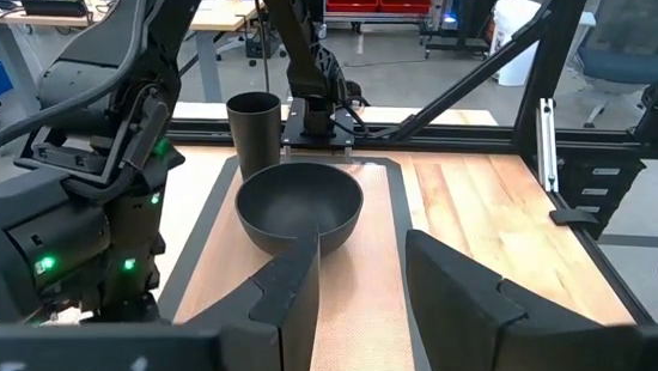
Input: whats closer to the camera pixel (x=651, y=44) or pixel (x=219, y=119)
Tell me briefly.
Output: Pixel (x=219, y=119) is closer.
Input: Which is nearer in depth, pixel (x=303, y=290) or pixel (x=448, y=41)? Tell me briefly.
Output: Pretty sure it's pixel (x=303, y=290).
Input: Of pixel (x=617, y=233) and pixel (x=570, y=212), which has the smaller depth? Tell me briefly.
Output: Pixel (x=570, y=212), by the look of it.
Input: Judge whether pixel (x=144, y=86) lies more than 20 in away from the camera.
Output: No.
